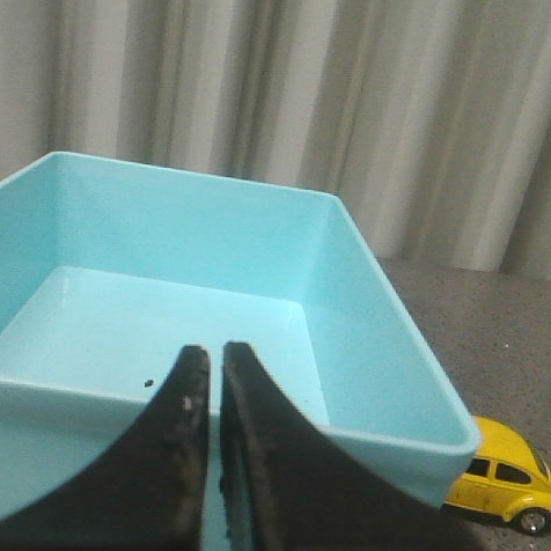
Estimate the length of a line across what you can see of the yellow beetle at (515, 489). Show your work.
Actual span: about 4.3 cm
Edges: (504, 519), (531, 447)
Span in the image = sqrt((531 - 504)^2 + (519 - 447)^2) = 77 px
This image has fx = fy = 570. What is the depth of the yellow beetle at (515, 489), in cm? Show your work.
Depth = focal length * actual span / span in the image = 570 * 4.3 / 77 = 31.8 cm
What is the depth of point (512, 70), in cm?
63.0
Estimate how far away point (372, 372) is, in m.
0.294
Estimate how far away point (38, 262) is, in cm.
44.4
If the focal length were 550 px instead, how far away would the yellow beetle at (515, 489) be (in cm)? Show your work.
Depth = focal length * actual span / span in the image = 550 * 4.3 / 77 = 30.7 cm
